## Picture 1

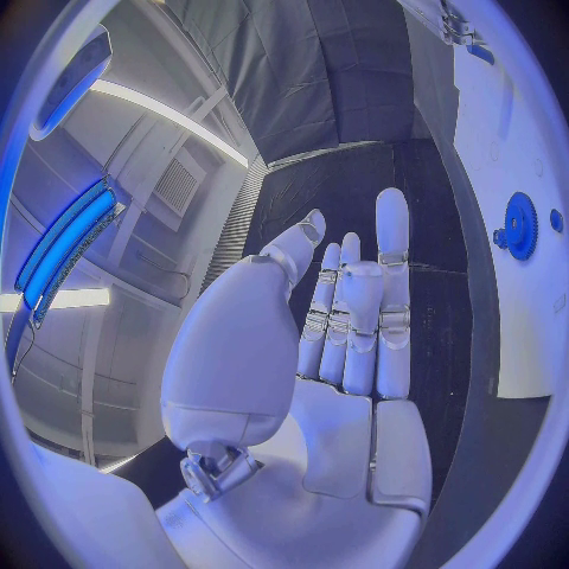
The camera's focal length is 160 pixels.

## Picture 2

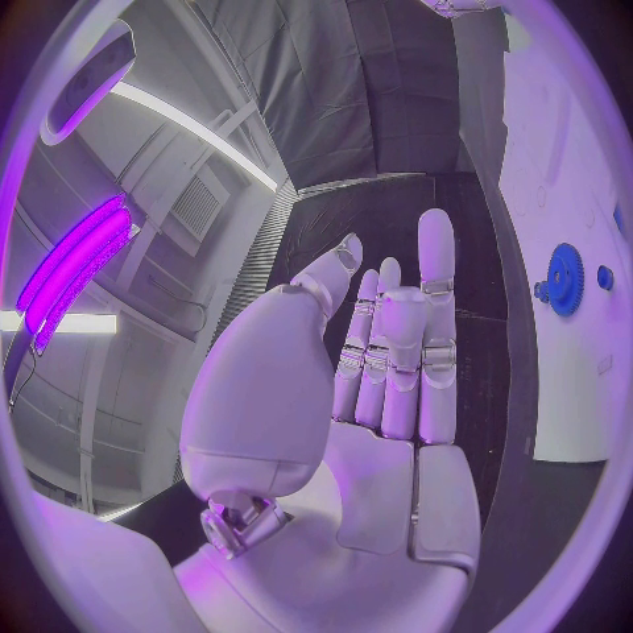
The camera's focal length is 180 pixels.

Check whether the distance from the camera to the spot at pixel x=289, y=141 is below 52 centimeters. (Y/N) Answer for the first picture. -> N
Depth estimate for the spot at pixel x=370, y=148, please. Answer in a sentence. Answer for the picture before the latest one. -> I'd estimate 88.4 centimeters.
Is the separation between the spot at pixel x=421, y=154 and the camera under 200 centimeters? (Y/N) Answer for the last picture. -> Y
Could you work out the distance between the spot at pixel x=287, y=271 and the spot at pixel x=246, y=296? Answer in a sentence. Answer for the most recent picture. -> That's roughly 36.2 centimeters.
